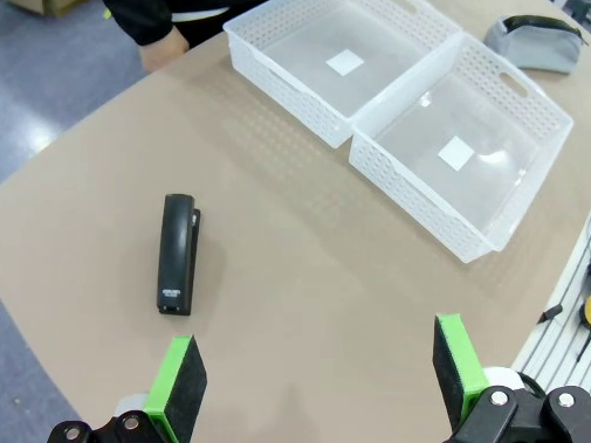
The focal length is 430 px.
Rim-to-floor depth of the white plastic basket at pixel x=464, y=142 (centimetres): 7.1
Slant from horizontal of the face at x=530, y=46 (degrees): 81
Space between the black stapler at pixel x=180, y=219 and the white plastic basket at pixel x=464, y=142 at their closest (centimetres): 18.3
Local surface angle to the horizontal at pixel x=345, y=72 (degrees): 1
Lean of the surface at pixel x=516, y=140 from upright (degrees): 88
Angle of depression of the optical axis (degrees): 64
